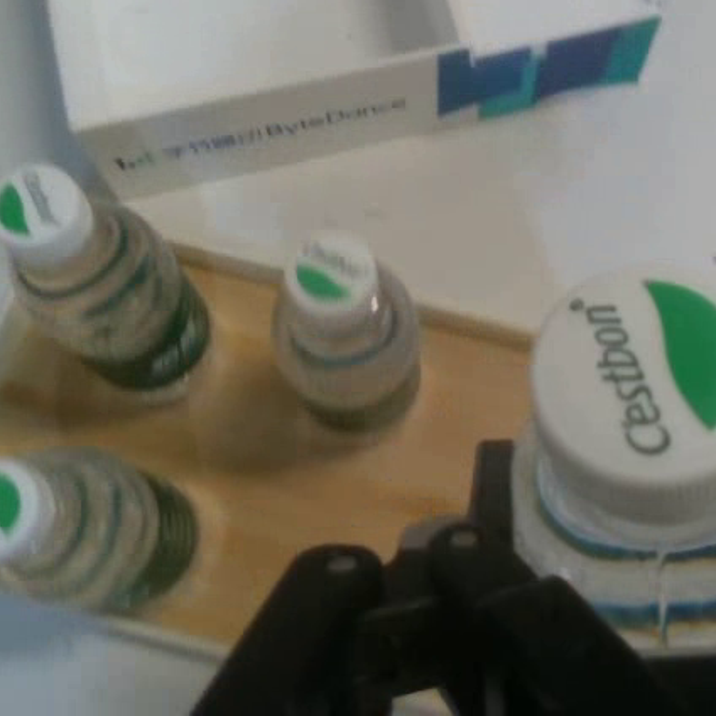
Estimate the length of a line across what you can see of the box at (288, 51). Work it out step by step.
Physical span ≈ 31.8 cm
Opposite edges: (56, 51), (647, 51)
Span in pixels = 647 − 56 = 591 px
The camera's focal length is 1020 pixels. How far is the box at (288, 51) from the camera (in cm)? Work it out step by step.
Depth = focal length × physical span / span in pixels = 1020 × 31.8 / 591 = 54.9 cm
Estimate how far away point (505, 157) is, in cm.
58.3
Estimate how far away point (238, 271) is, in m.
0.55
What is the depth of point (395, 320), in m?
0.39
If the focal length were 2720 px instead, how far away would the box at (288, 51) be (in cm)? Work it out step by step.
Depth = focal length × physical span / span in pixels = 2720 × 31.8 / 591 = 146.4 cm
